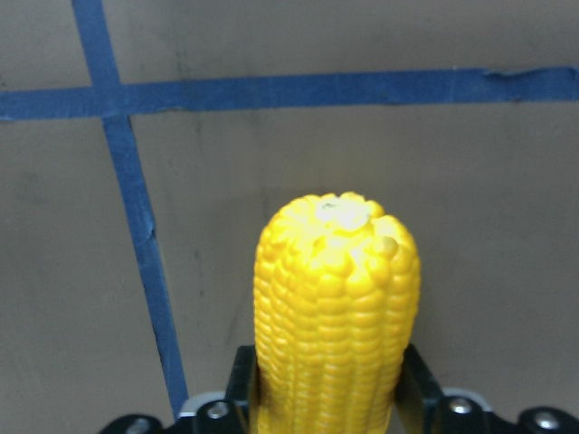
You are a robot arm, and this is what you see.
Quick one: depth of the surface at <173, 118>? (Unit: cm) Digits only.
14.2
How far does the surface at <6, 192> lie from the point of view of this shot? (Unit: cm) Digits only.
16.1
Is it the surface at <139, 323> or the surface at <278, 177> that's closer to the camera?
surface at <278, 177>
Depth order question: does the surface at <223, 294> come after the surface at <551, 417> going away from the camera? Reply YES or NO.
YES
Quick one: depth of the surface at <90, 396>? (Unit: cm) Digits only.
20.5
